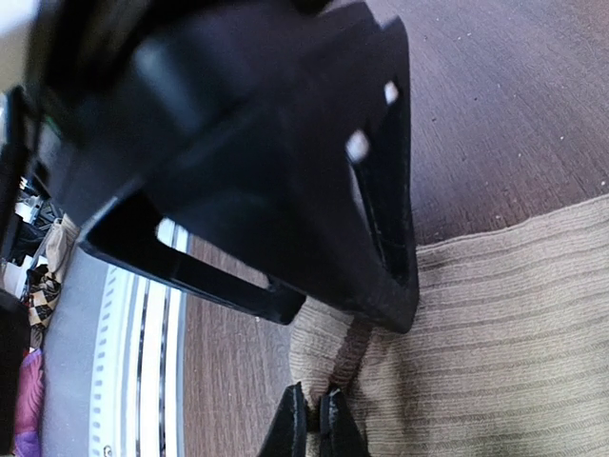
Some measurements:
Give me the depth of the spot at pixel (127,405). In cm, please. 16.0 centimetres
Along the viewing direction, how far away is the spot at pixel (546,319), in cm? 6.8 centimetres
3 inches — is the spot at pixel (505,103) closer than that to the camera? No
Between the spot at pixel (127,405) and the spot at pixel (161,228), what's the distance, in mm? 126 millimetres
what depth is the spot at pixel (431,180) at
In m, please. 0.109 metres
